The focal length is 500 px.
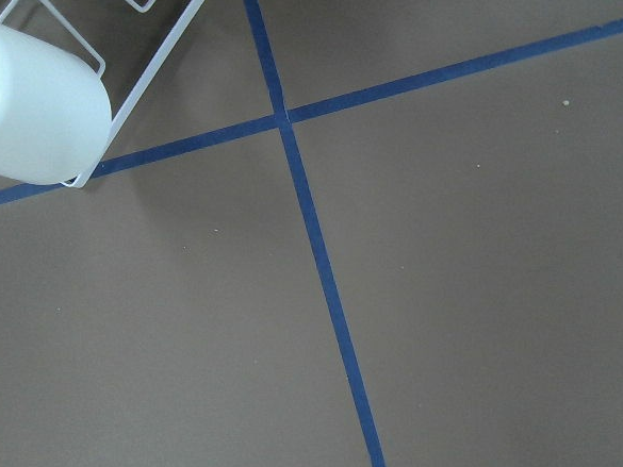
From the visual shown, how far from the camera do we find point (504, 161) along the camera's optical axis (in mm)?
354

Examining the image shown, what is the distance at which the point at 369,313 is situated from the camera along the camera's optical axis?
358 millimetres

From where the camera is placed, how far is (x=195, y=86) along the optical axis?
0.35m

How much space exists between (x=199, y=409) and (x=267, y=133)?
20.6 cm

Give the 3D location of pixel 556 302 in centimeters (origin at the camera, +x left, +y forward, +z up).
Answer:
(-17.8, 35.9, -5.0)

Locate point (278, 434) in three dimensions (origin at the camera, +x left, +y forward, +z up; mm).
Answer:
(24, 361, -148)

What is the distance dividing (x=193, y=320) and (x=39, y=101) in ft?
0.63

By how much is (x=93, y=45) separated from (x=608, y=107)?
1.203ft

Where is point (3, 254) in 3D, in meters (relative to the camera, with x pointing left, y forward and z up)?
(0.221, 0.354, -0.015)

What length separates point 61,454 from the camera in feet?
1.18

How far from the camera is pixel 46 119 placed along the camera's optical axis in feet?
0.71

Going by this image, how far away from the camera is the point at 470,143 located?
1.161 ft

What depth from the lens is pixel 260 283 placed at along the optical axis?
1.170 ft

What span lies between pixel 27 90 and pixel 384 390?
0.950ft

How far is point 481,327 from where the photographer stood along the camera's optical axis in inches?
14.14

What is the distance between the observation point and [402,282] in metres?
0.36

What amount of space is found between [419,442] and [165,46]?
334mm

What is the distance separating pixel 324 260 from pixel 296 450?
14.2 centimetres
